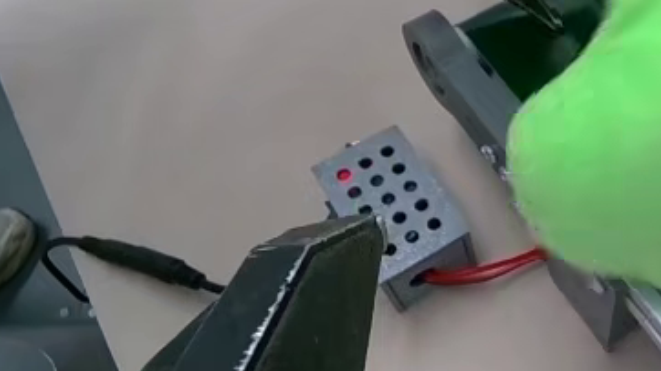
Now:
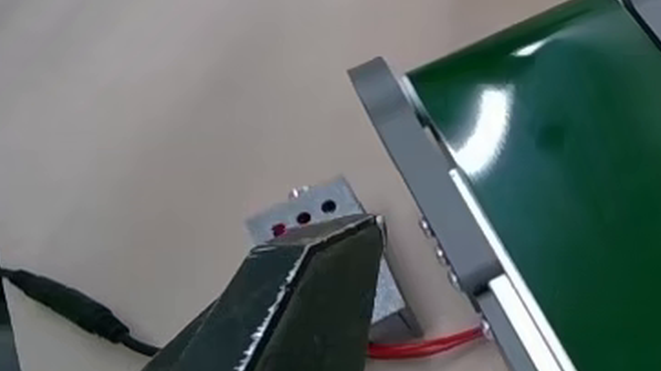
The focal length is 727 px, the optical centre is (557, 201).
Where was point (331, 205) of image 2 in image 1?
[389, 150]
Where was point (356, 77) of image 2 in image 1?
[415, 28]
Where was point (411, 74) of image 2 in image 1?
[462, 24]
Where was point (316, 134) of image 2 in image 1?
[356, 97]
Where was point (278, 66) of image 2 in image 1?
[312, 39]
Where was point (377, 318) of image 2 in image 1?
[446, 244]
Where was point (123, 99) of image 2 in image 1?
[165, 76]
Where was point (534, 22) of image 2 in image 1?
out of view
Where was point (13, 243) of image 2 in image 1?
[77, 213]
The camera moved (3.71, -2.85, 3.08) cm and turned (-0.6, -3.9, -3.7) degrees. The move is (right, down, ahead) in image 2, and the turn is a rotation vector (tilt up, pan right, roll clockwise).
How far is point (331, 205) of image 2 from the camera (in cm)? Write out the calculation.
Match in image 1: (389, 150)
Lens distortion: small
Corrected for the turn = (389, 150) rotated by (0.6, 3.9, 3.7) degrees = (444, 134)
Parallax in x = 444 − 331 = 113 px
Pixels from centre = 444 − 557 = -113 px
Depth = (focal length × move right − pixels from centre × move ahead) / parallax = (727 × 3.71 − (-113) × 3.08) / 113 = (2697.17 − (-348.04)) / 113 = 3045.21 / 113 = 26.9 cm
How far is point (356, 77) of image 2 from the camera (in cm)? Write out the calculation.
Match in image 1: (415, 28)
Lens distortion: small
Corrected for the turn = (415, 28) rotated by (0.6, 3.9, 3.7) degrees = (477, 15)
Parallax in x = 477 − 356 = 121 px
Pixels from centre = 477 − 557 = -80 px
Depth = (focal length × move right − pixels from centre × move ahead) / parallax = (727 × 3.71 − (-80) × 3.08) / 121 = (2697.17 − (-246.4)) / 121 = 2943.57 / 121 = 24.3 cm
